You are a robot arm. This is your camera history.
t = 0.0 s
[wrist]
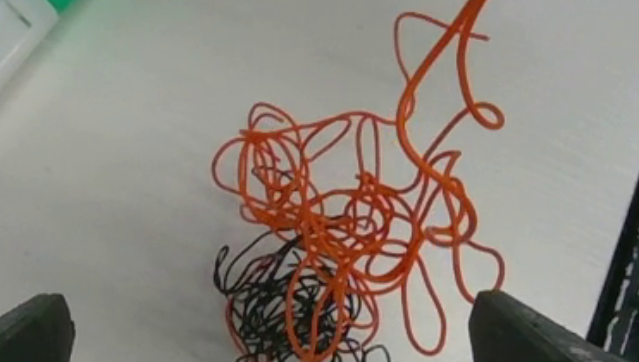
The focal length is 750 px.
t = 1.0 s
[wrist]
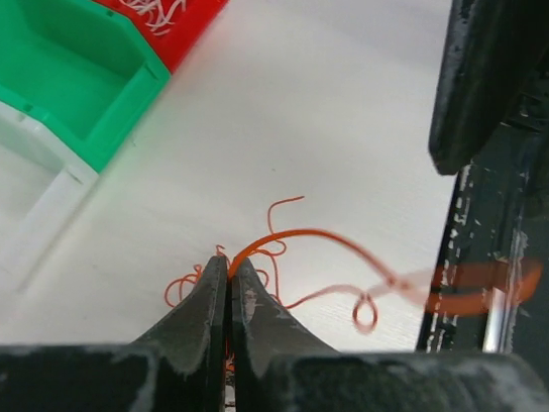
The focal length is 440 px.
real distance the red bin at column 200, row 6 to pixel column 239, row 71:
7.4cm.
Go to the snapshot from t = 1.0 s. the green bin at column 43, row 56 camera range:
42.4cm.
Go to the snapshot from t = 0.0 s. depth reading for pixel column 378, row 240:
36.5cm.
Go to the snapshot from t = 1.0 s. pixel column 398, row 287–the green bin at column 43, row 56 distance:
41.3cm.
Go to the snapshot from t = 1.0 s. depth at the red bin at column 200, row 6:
43.6cm.
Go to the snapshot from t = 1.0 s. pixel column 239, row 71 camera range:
45.9cm.
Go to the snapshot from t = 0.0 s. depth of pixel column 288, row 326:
34.2cm.
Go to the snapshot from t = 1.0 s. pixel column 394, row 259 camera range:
41.2cm.
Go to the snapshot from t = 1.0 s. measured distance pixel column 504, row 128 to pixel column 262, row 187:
27.5cm.
